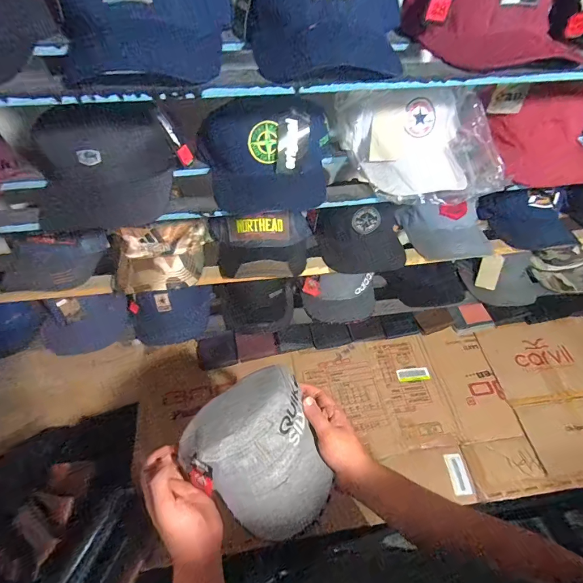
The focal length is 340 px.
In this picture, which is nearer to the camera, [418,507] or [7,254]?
[418,507]

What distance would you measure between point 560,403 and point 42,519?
4.099 feet

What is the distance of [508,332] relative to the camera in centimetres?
102.5

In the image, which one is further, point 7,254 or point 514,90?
point 7,254

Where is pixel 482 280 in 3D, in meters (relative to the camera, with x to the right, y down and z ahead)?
(0.479, -0.028, 0.855)

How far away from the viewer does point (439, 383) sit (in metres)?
0.955

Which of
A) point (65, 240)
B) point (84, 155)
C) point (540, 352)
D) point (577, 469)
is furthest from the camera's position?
point (540, 352)

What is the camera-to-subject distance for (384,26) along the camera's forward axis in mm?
415

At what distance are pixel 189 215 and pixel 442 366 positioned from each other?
831 millimetres

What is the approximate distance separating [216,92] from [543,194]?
2.230ft

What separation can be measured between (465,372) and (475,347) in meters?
0.087

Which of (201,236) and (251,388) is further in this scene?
(201,236)

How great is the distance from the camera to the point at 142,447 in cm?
83.7

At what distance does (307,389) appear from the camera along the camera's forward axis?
21.29 inches

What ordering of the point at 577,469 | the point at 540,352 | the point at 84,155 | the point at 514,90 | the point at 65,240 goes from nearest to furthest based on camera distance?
1. the point at 84,155
2. the point at 514,90
3. the point at 65,240
4. the point at 577,469
5. the point at 540,352

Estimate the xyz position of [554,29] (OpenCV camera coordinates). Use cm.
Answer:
(36.2, -36.0, 46.9)

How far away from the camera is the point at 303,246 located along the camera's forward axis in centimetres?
68.6

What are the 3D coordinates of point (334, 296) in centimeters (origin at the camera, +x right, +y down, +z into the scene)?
(10.4, 1.3, 81.7)

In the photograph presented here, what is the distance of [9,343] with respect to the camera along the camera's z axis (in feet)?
2.508

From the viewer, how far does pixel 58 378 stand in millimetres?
1110

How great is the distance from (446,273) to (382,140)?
1.612 feet

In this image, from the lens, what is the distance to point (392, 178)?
49.4 cm

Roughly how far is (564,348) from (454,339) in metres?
0.322
